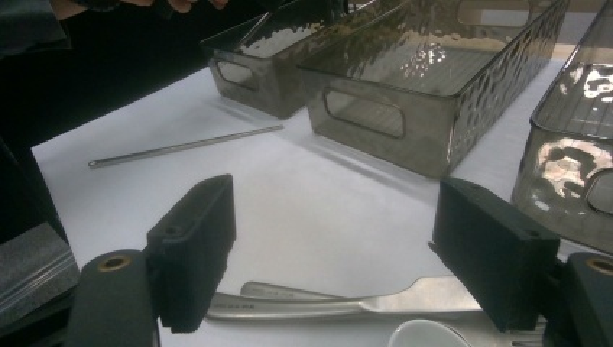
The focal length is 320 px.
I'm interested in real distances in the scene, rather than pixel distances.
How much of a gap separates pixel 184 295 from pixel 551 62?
0.451 m

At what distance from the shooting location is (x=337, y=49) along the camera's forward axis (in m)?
0.330

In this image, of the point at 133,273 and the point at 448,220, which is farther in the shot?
the point at 448,220

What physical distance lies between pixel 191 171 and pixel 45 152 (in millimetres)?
261

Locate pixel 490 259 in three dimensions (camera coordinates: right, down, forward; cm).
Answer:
(4.4, 2.0, 7.4)

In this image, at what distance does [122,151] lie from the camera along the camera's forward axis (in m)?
0.397

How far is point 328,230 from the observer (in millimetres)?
240

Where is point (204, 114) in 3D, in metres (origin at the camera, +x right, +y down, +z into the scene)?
(-0.139, -0.080, 0.430)

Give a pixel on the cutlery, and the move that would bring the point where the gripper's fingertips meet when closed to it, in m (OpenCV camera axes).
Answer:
(340, 302), offset (0.012, 0.071, 0.076)

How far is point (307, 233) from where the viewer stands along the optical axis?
0.241 metres

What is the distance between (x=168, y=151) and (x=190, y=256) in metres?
0.341

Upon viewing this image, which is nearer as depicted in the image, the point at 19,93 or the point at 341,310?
the point at 341,310

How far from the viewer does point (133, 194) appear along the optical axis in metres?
0.323

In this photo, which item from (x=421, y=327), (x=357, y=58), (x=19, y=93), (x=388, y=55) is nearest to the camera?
(x=421, y=327)

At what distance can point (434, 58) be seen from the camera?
0.420m

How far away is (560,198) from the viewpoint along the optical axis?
0.595 ft

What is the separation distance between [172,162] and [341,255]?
0.231m

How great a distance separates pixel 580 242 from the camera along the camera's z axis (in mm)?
189
